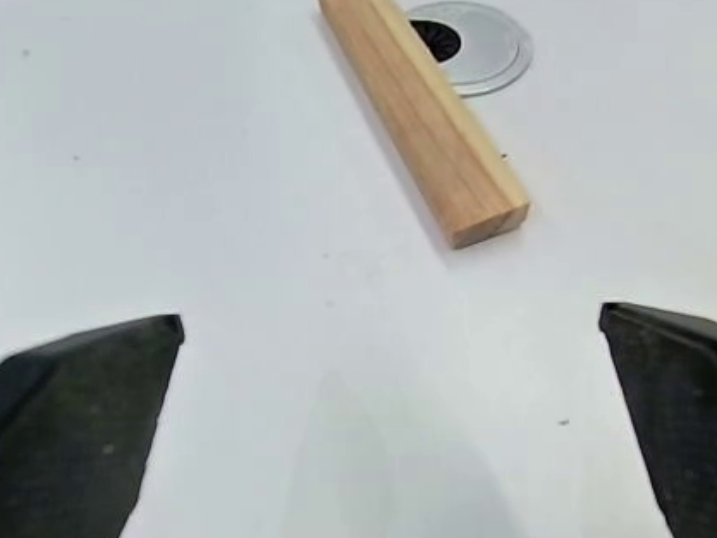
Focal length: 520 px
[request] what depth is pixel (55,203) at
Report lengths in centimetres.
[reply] 19.8 cm
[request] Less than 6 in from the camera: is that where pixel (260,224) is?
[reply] no
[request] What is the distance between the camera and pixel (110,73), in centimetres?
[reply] 24.2 cm
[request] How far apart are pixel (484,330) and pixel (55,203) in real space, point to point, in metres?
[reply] 0.163 m
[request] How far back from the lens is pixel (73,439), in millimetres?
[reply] 67 mm
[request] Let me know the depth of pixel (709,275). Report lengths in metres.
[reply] 0.172 m
